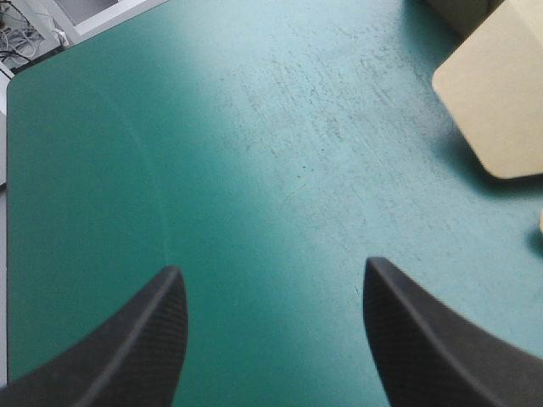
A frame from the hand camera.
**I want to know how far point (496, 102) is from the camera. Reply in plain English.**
From the viewpoint of this photo, point (496, 102) is 0.377 meters away.

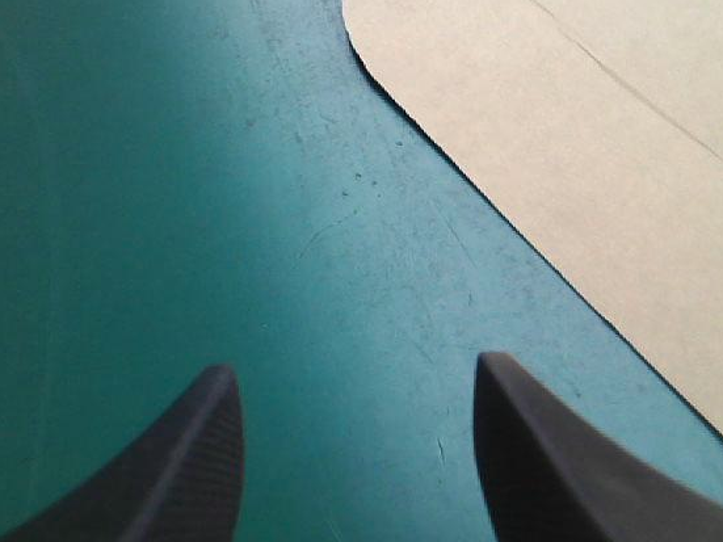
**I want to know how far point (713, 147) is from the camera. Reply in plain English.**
From the viewpoint of this photo, point (713, 147) is 0.330 meters away.

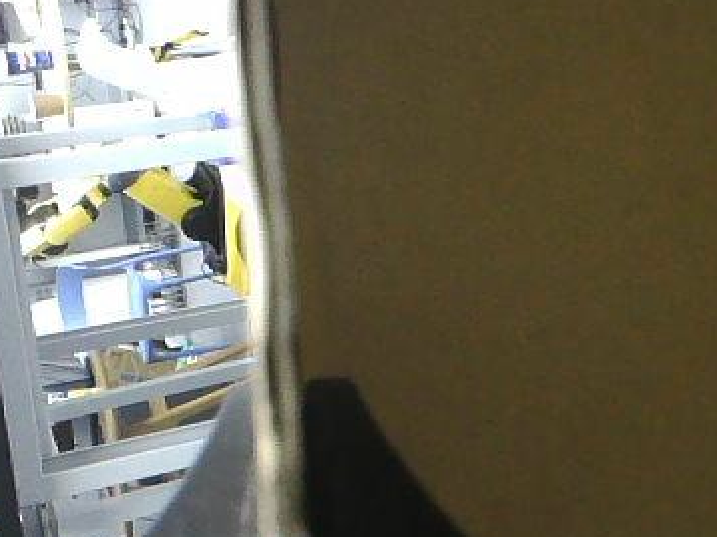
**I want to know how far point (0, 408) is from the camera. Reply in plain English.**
From the viewpoint of this photo, point (0, 408) is 1.727 meters away.

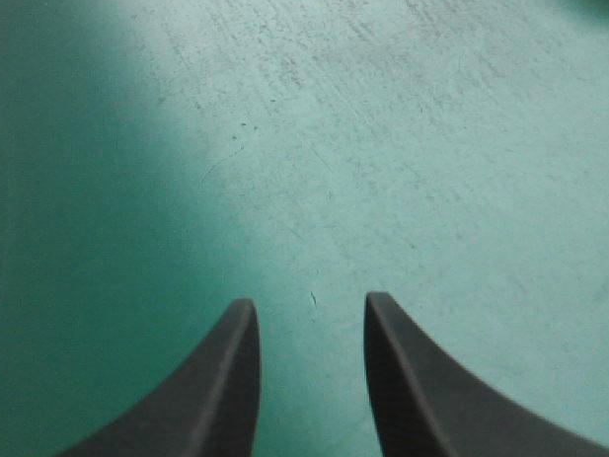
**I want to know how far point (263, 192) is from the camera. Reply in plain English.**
From the viewpoint of this photo, point (263, 192) is 0.317 meters away.

